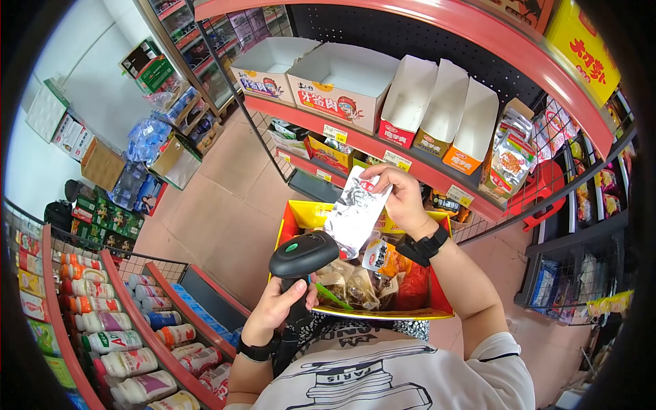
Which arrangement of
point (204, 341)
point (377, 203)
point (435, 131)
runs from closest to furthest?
1. point (377, 203)
2. point (435, 131)
3. point (204, 341)

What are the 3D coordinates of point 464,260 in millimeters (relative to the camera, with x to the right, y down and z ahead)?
(217, 88, 266)

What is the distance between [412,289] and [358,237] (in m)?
0.19

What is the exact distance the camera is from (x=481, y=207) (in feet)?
1.19

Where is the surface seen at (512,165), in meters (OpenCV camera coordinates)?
(0.377, -0.077, 0.289)

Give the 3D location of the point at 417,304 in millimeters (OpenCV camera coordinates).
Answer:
(202, 221, 392)

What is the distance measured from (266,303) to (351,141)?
366 millimetres

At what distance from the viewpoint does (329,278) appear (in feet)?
1.20

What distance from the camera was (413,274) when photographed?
41.7cm

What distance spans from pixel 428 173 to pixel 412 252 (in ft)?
0.56

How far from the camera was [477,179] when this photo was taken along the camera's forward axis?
0.36 m

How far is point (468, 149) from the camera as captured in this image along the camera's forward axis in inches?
15.15

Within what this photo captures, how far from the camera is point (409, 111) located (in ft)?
1.42

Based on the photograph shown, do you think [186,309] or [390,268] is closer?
[390,268]

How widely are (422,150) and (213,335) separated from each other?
0.86 m

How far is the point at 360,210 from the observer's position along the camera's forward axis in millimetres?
331

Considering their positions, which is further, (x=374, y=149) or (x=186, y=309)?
(x=186, y=309)

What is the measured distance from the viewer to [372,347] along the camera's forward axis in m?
0.25

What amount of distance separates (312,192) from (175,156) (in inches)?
38.24

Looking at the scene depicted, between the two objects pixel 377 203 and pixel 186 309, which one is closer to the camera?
pixel 377 203

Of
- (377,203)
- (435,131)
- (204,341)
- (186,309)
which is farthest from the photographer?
(186,309)

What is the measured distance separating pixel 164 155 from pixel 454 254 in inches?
58.53

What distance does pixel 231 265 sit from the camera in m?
1.10
